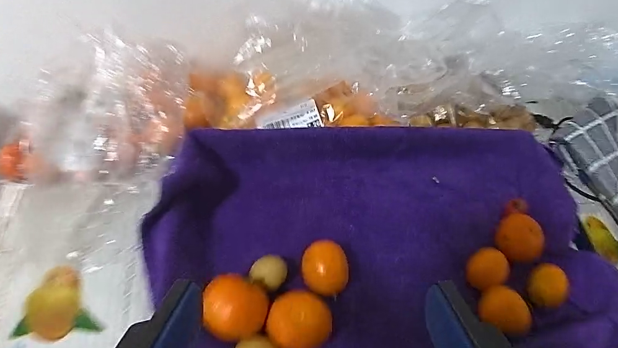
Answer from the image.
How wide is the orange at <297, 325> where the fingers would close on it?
39 mm
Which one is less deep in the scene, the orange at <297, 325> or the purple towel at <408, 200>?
the orange
